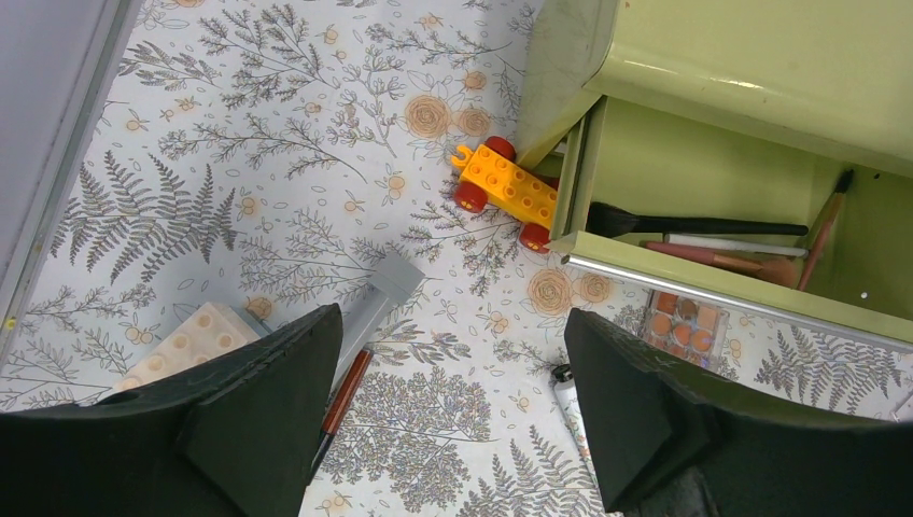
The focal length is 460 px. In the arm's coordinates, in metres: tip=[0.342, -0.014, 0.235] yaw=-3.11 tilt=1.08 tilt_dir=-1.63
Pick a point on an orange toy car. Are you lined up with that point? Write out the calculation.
Orange toy car: pixel (495, 183)
Spot straight below the gripper: (405, 342)
Offset right in the picture ~ 0.065 m
Offset up in the picture ~ 0.123 m
Picture right, in the arm's axes = (cos(yaw), sin(yaw)) = (cos(-3.11), sin(-3.11)) = (-1.000, -0.032)
Picture up, in the arm's axes = (-sin(yaw), cos(yaw)) = (0.032, -1.000)
Move = offset right * picture right + offset up * picture up = 0.065 * (-1.000, -0.032) + 0.123 * (0.032, -1.000) = (-0.061, -0.125) m
Target = tip + move = (0.342, -0.014) + (-0.061, -0.125) = (0.281, -0.139) m
Length of the move = sqrt((-0.061)**2 + (-0.125)**2) = 0.139 m
Lined up (within 0.02 m)? 0.139 >= 0.02, so no
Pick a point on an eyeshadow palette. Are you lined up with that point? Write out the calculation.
Eyeshadow palette: pixel (686, 323)
Spot straight below the gripper: (405, 342)
Offset right in the picture ~ 0.242 m
Offset up in the picture ~ 0.018 m
Picture right, in the arm's axes = (cos(yaw), sin(yaw)) = (cos(-3.11), sin(-3.11)) = (-1.000, -0.032)
Picture up, in the arm's axes = (-sin(yaw), cos(yaw)) = (0.032, -1.000)
Move = offset right * picture right + offset up * picture up = 0.242 * (-1.000, -0.032) + 0.018 * (0.032, -1.000) = (-0.241, -0.026) m
Target = tip + move = (0.342, -0.014) + (-0.241, -0.026) = (0.101, -0.040) m
Length of the move = sqrt((-0.241)**2 + (-0.026)**2) = 0.242 m
Lined up (within 0.02 m)? 0.242 >= 0.02, so no
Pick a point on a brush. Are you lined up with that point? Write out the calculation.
Brush: pixel (834, 201)
Spot straight below the gripper: (405, 342)
Offset right in the picture ~ 0.317 m
Offset up in the picture ~ 0.106 m
Picture right, in the arm's axes = (cos(yaw), sin(yaw)) = (cos(-3.11), sin(-3.11)) = (-1.000, -0.032)
Picture up, in the arm's axes = (-sin(yaw), cos(yaw)) = (0.032, -1.000)
Move = offset right * picture right + offset up * picture up = 0.317 * (-1.000, -0.032) + 0.106 * (0.032, -1.000) = (-0.314, -0.116) m
Target = tip + move = (0.342, -0.014) + (-0.314, -0.116) = (0.028, -0.130) m
Length of the move = sqrt((-0.314)**2 + (-0.116)**2) = 0.335 m
Lined up (within 0.02 m)? 0.335 >= 0.02, so no
